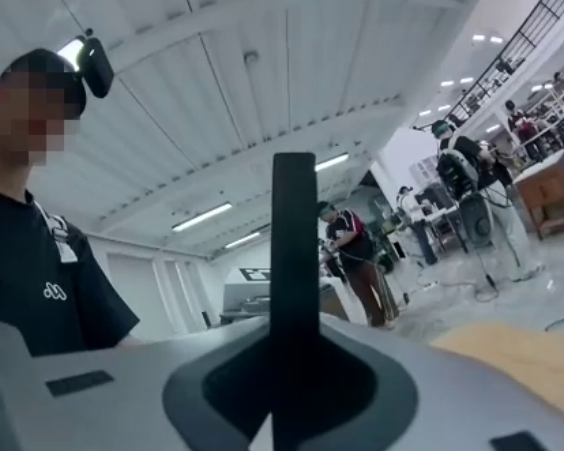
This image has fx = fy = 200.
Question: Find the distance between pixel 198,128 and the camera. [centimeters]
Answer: Depth: 205.6 centimeters.

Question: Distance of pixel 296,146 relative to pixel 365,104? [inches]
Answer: I'd say 50.8 inches.

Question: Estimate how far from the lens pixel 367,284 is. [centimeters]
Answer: Roughly 216.9 centimeters from the viewpoint.

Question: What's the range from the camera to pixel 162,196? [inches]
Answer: Maybe 105.2 inches.

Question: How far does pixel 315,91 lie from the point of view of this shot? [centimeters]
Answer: The camera is 219.6 centimeters from pixel 315,91.

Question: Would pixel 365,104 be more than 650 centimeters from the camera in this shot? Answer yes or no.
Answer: No

